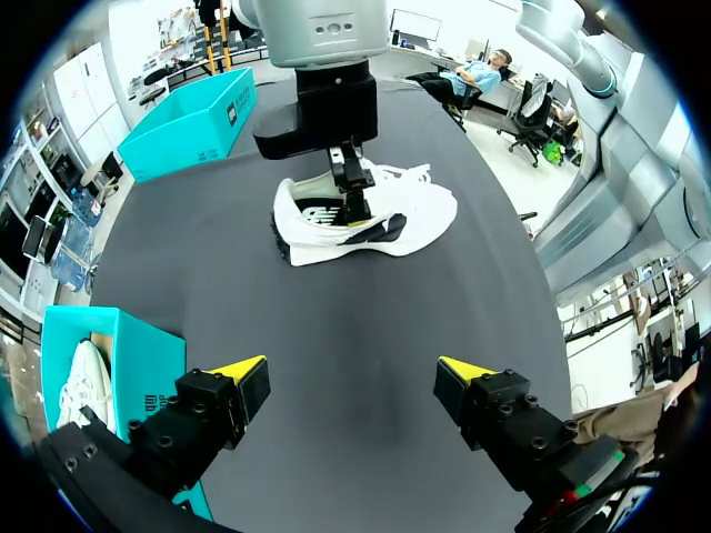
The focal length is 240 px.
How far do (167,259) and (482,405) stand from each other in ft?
1.49

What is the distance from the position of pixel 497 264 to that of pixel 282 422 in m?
0.42

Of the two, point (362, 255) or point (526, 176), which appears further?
point (526, 176)

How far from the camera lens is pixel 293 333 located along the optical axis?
11.41 inches

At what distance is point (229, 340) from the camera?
0.28m

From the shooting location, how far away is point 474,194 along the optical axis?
17.45 inches

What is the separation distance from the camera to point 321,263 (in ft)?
1.11

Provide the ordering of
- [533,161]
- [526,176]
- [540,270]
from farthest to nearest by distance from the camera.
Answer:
[533,161]
[526,176]
[540,270]

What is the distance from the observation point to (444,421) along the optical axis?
0.826 feet

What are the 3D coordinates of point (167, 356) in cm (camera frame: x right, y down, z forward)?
(-23.5, 10.7, 21.2)

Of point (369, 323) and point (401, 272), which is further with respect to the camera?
point (401, 272)

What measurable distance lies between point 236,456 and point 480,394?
311mm

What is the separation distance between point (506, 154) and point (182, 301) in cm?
296.0

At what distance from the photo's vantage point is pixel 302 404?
25.1cm

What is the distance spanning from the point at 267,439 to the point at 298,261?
24.8 cm

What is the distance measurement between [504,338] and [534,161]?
309.9cm

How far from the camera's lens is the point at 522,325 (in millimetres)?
319

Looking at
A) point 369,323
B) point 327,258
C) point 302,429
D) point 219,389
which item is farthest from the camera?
point 327,258

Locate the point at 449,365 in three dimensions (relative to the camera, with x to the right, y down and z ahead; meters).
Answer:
(0.044, 0.043, 0.096)

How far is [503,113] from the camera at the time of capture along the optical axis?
274.6 cm

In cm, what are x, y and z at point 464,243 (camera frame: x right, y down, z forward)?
(19.6, -5.0, 37.9)

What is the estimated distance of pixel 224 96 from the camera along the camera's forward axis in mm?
355

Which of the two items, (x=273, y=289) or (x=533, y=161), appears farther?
(x=533, y=161)
